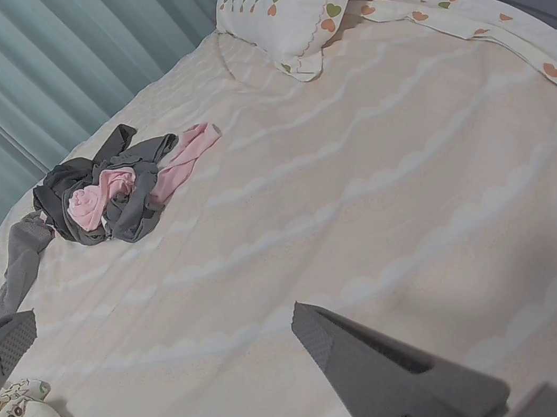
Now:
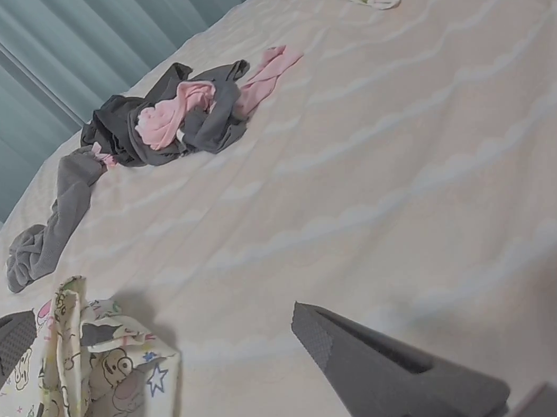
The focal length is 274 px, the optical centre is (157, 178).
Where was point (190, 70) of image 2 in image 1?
[133, 132]
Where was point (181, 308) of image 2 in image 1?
[84, 398]
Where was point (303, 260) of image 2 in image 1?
[168, 377]
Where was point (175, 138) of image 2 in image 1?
[100, 224]
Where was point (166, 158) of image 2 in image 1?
[95, 240]
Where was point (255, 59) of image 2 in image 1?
[181, 135]
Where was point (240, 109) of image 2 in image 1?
[155, 199]
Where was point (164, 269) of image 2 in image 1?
[78, 358]
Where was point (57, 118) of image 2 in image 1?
[21, 164]
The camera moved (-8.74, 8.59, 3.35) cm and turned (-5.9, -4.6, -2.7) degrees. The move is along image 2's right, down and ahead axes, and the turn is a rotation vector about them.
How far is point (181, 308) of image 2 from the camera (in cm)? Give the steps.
In image 1: (84, 398)
Lens distortion: too large to triangulate
Depth by eye ≈ 22.9 cm
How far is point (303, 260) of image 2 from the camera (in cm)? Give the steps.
In image 1: (168, 377)
Lens distortion: too large to triangulate
Depth by eye ≈ 17.9 cm
